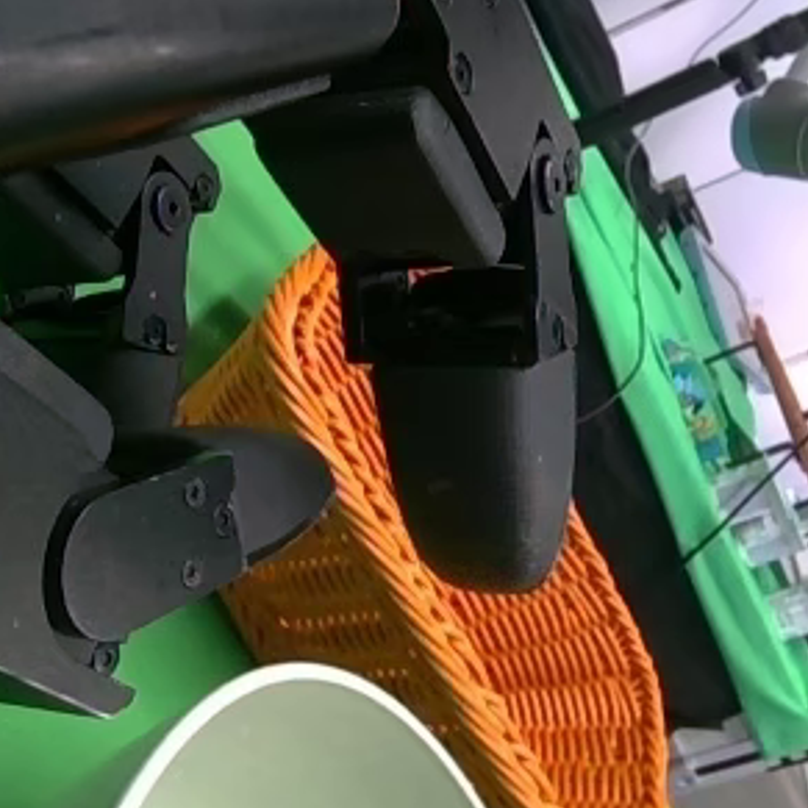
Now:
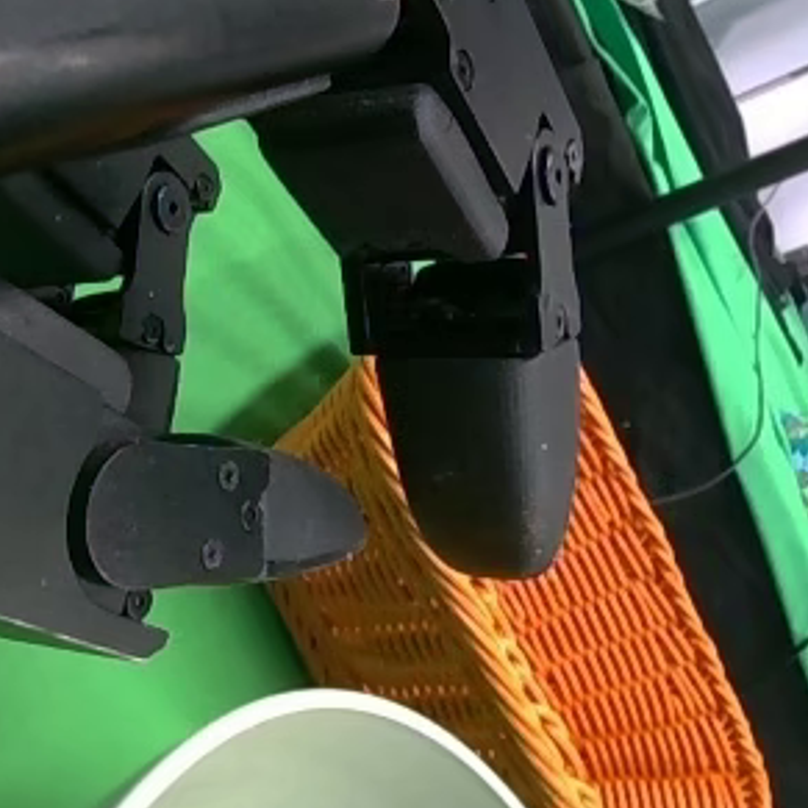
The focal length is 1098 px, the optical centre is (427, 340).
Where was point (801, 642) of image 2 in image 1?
[687, 554]
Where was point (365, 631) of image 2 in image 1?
[280, 567]
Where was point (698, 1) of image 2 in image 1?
out of view
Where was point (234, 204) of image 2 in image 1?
hidden
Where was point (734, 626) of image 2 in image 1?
[625, 543]
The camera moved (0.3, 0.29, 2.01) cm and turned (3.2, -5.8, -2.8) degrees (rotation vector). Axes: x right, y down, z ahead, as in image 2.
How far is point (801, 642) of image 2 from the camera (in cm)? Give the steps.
Match in image 1: (687, 554)
Lens distortion: small
With the camera's turn undone = (687, 554) rotated by (-3.2, 5.8, 2.8) degrees = (799, 642)
Parallax in x = 799 - 801 = -2 px, too small to triangulate
Depth by eye ~ 93.3 cm
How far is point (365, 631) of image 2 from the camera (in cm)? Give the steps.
Match in image 1: (280, 567)
Lens distortion: small
With the camera's turn undone = (280, 567) rotated by (-3.2, 5.8, 2.8) degrees = (378, 625)
Parallax in x = 378 - 365 = 13 px
Pixels from centre = 378 - 427 = -49 px
Depth = (focal length * move right - pixels from centre * move ahead) / parallax = (1098 * 0.3 - (-49) * 2.01) / 13 = (329.4 - (-98.49)) / 13 = 427.89 / 13 = 32.9 cm
